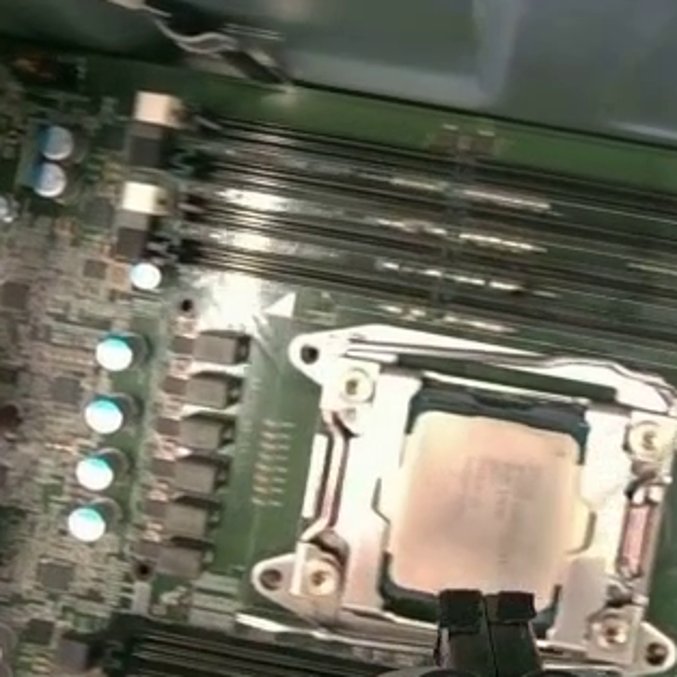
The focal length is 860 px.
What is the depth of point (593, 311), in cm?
20.2
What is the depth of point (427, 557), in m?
0.199
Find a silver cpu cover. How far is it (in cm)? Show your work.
Location: (479, 466)
Opposite edges: (308, 473), (657, 530)
Apparent size = √((657 − 308)² + (530 − 473)²) = 354 px
Real size ≈ 8.3 cm
Distance = focal length × real size / apparent size = 860 × 8.3 / 354 = 20.2 cm
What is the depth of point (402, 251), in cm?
20.4
